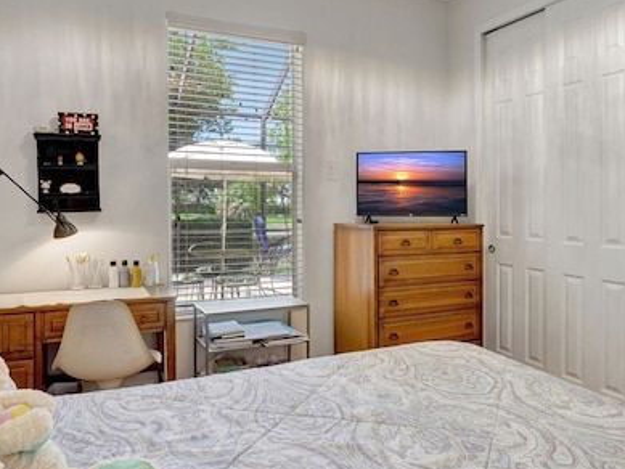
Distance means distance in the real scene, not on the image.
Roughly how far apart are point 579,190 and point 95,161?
2833 millimetres

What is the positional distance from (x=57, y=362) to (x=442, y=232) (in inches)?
92.4

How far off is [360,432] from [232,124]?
247 centimetres

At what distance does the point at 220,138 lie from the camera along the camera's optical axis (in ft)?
10.9

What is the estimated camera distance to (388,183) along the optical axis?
3.54 meters

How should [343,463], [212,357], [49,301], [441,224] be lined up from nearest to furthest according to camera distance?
[343,463] → [49,301] → [212,357] → [441,224]

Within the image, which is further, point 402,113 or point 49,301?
point 402,113

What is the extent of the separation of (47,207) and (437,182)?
2.45 meters

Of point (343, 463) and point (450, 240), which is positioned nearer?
point (343, 463)

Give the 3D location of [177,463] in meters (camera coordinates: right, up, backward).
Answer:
(-0.31, -0.52, -1.20)

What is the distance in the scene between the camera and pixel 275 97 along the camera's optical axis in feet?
11.4

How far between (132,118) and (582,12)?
2750mm

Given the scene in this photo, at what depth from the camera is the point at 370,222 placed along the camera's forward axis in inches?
143

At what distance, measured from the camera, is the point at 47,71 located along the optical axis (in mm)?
2851

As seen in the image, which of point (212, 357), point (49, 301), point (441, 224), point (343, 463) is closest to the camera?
point (343, 463)

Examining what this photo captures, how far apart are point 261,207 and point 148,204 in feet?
2.42

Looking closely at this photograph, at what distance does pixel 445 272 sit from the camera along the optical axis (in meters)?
3.41

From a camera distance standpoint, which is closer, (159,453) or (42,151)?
(159,453)

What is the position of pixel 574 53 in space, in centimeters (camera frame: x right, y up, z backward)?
(157, 109, -298)

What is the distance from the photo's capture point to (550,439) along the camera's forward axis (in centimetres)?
127

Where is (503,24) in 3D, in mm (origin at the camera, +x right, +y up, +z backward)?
(1347, 1477, -3493)

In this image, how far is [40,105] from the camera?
9.35ft

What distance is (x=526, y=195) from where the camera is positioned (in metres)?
3.38
